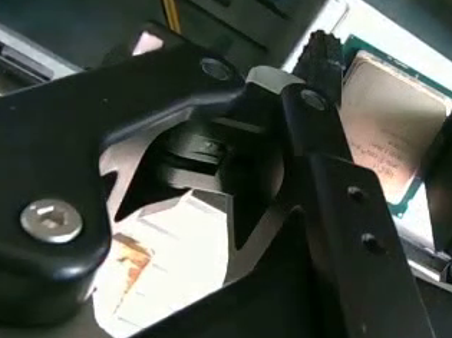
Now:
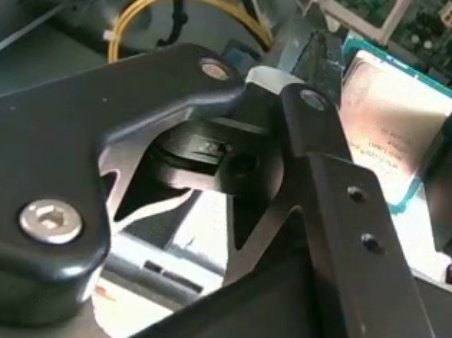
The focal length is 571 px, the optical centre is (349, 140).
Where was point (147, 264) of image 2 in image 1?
hidden
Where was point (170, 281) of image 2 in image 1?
hidden
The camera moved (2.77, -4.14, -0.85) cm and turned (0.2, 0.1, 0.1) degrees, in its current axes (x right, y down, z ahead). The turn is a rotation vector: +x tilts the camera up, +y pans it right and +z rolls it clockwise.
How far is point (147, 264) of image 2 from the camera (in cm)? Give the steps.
Same point in image 1: hidden, so can't triangulate
Depth: about 23.7 cm
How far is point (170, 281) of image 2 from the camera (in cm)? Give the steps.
Same point in image 1: hidden, so can't triangulate
Depth: about 24.1 cm
